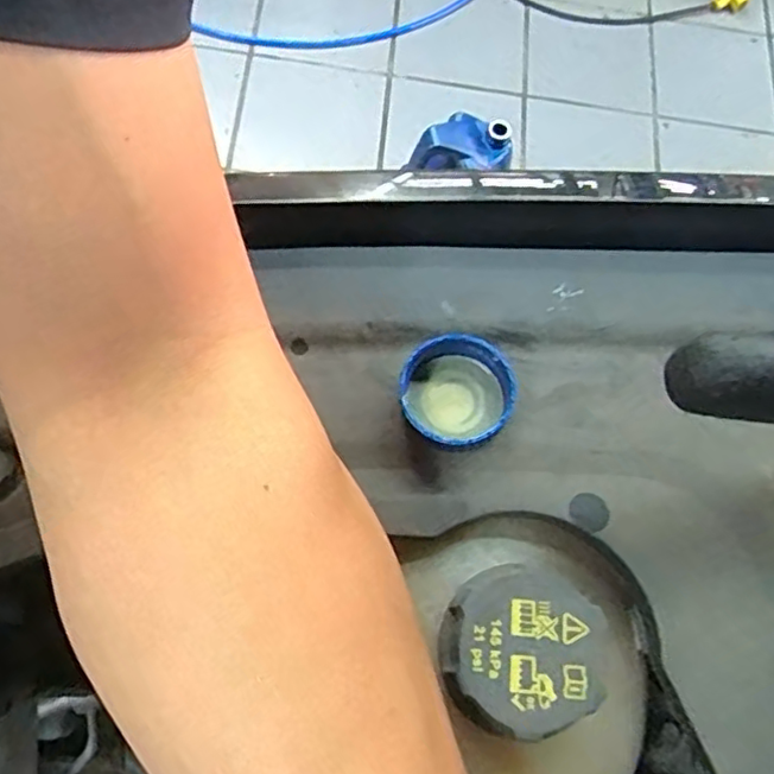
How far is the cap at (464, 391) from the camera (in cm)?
28.3
